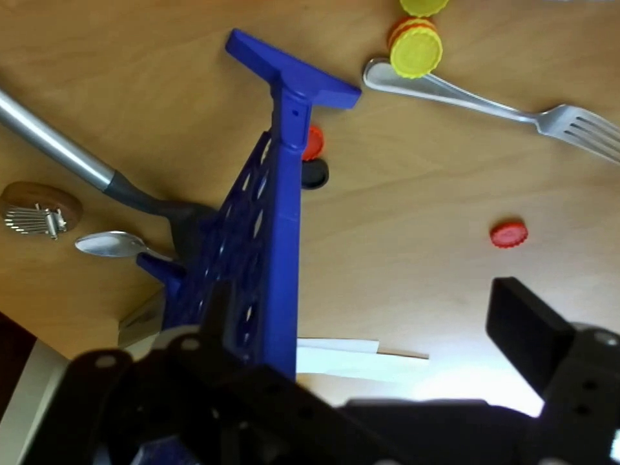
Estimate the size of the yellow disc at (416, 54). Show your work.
Actual size ≈ 3.2 cm
Opposite edges: (405, 32), (427, 74)
Size in pixels = √((427 - 405)² + (74 - 32)²) = 47 px
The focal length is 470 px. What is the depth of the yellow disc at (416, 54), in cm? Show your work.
Depth = focal length · actual size / size in pixels = 470 · 3.2 / 47 = 32.0 cm
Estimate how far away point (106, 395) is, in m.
0.096
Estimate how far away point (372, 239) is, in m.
0.473
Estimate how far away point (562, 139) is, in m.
0.374
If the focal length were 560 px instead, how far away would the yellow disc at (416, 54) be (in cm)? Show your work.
Depth = focal length · actual size / size in pixels = 560 · 3.2 / 47 = 38.1 cm
